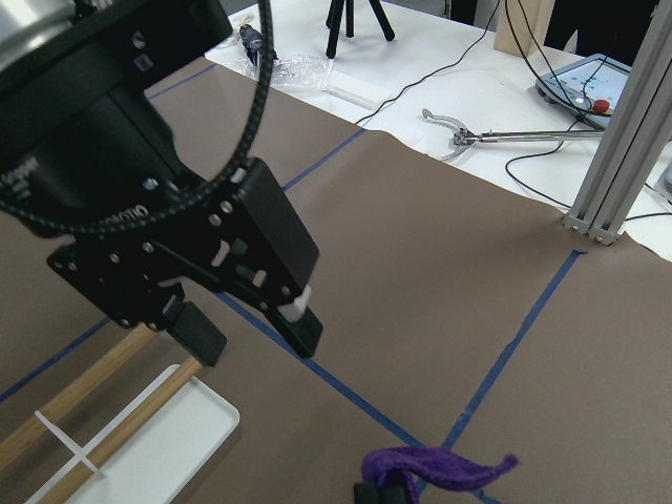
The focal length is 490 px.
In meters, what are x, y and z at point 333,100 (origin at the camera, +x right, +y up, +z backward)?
(-0.009, 0.347, -1.121)

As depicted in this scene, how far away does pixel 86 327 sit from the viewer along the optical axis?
1.953 ft

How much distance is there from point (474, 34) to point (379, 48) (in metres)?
0.268

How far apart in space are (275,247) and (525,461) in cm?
37.9

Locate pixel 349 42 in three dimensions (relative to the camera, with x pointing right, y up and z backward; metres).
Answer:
(0.032, 0.564, -1.317)

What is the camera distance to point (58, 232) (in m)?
0.215

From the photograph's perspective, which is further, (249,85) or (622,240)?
(249,85)

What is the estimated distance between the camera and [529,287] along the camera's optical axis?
1.991 ft

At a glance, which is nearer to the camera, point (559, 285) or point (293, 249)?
point (293, 249)

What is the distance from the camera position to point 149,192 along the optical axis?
0.708 feet

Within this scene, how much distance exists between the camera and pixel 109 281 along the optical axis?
24.8 cm

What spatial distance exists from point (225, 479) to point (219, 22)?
40.9cm

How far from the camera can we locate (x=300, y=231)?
0.246 m

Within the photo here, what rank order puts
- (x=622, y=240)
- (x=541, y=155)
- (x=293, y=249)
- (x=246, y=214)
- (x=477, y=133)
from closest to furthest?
1. (x=246, y=214)
2. (x=293, y=249)
3. (x=622, y=240)
4. (x=541, y=155)
5. (x=477, y=133)

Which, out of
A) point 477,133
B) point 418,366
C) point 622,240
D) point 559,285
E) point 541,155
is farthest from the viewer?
point 477,133

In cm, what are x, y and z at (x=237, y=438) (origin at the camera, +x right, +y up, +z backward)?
(-10.1, -19.1, -49.4)

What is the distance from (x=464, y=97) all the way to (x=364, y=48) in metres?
0.339

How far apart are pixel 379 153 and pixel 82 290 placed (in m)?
0.617

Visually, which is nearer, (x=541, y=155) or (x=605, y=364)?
(x=605, y=364)

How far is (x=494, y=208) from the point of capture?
70.5 centimetres

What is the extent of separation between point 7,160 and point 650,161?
0.599m

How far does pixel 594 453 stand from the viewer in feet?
1.537

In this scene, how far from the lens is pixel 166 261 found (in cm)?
23.7
